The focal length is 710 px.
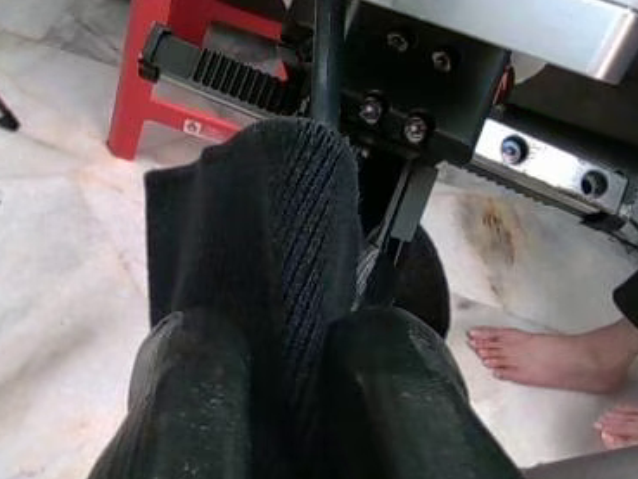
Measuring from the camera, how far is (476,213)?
4.366ft

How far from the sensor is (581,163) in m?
0.16

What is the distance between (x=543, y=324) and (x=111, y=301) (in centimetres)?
70.8

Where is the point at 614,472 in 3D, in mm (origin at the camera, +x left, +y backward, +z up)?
(-122, -300, -98)

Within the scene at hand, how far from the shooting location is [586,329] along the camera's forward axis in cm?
122.8

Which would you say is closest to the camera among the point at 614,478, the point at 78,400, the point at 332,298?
the point at 332,298

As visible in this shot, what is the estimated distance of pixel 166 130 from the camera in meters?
1.25

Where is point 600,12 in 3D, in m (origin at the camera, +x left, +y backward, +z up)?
(-0.038, -0.103, 0.031)

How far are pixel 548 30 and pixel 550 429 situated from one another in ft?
3.51

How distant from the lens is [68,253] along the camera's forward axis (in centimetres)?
102.4

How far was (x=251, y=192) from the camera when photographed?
9.7 centimetres

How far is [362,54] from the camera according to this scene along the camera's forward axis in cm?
14.6

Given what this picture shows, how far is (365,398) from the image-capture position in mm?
70

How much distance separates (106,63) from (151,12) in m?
0.35

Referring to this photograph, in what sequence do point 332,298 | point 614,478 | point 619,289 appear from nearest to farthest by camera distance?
1. point 332,298
2. point 614,478
3. point 619,289

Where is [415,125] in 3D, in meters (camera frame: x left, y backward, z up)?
(-0.019, -0.146, 0.023)

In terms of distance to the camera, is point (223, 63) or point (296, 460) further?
point (223, 63)

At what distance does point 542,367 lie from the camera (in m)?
1.11

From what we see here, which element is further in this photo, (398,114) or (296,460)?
(398,114)

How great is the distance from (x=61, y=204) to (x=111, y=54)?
1.332ft

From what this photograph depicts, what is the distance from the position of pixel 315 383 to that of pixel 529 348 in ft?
3.59
